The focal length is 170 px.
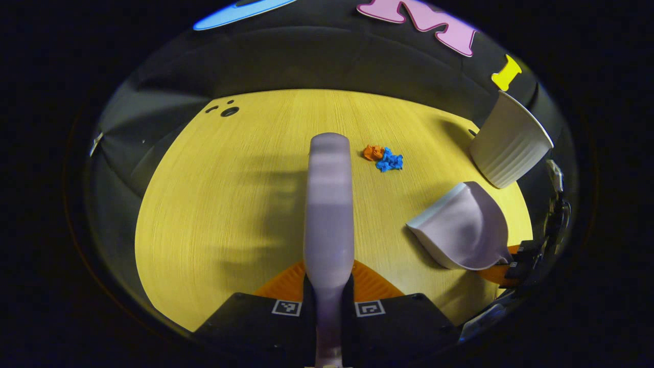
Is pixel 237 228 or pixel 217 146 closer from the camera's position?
pixel 237 228

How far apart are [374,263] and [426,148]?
295 mm

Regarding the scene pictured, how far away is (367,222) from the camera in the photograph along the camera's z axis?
0.210m

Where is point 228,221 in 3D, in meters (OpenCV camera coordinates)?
(-0.135, 0.054, 0.191)

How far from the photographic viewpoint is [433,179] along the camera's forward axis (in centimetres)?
26.3

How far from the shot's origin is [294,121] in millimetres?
316

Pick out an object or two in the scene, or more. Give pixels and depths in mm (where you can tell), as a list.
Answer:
- yellow desktop [230, 204]: 205 mm
- orange scrap [373, 151]: 261 mm
- dustpan [462, 230]: 198 mm
- white ribbed bin [508, 141]
- pale lilac broom [330, 204]: 115 mm

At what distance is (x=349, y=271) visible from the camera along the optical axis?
0.100 m

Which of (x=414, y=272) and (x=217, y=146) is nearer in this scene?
(x=414, y=272)

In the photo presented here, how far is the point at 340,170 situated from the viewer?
0.126 metres

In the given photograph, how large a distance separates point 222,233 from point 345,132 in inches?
11.57

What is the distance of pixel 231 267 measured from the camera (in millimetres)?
157

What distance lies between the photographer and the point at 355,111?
0.357 m

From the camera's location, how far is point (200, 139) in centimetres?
27.8

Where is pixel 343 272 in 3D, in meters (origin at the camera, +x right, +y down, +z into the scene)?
(0.011, 0.066, 0.096)

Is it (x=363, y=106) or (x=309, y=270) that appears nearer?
(x=309, y=270)

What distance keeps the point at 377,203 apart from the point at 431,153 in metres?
0.209

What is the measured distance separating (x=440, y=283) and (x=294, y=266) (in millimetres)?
218
